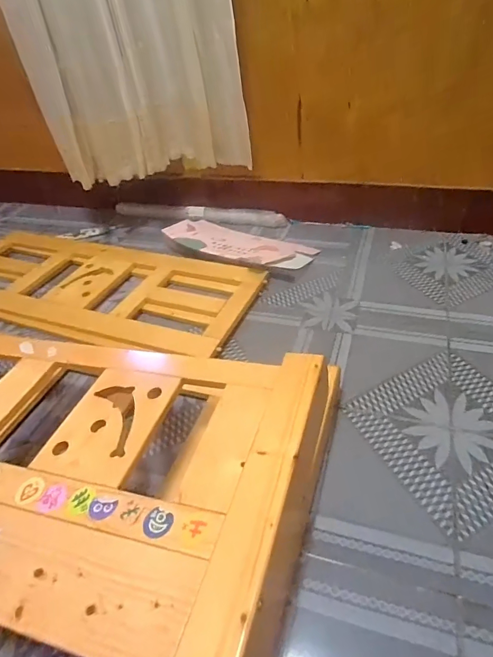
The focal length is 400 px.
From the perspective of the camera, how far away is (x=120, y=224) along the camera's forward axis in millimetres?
1583

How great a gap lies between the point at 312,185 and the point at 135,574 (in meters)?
1.204

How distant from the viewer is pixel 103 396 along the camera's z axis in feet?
2.393

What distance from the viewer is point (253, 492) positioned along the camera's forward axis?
53.4cm

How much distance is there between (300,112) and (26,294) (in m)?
0.974

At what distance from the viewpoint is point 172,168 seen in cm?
144.2

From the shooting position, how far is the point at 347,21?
1028 mm

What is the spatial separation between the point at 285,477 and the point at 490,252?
1023 millimetres

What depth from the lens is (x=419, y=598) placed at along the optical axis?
1.966 ft

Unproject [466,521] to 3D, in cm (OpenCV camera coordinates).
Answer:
(37.4, 32.6, 65.5)

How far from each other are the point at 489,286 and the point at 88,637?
1.156 metres

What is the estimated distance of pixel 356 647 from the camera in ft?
1.848

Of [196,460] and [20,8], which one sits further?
[20,8]

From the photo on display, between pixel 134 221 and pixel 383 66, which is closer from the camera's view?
pixel 383 66

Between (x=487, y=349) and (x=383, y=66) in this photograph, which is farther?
(x=383, y=66)

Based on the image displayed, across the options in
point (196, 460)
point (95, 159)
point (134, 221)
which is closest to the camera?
point (196, 460)

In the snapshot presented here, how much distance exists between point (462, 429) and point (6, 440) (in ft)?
3.108

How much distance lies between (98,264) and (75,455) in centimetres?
82.5

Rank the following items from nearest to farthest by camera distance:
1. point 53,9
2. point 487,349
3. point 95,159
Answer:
point 487,349, point 53,9, point 95,159

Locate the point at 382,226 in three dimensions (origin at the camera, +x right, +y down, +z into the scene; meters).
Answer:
(0.481, -0.358, 1.356)

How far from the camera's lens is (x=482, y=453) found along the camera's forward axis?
28.88 inches

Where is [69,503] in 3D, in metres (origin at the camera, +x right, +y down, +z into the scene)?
(-0.239, 0.239, 0.583)

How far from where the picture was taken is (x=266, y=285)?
117.5 centimetres
